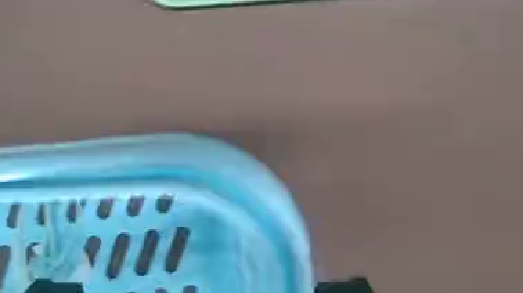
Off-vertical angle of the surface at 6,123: 90 deg
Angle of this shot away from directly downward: 14 deg
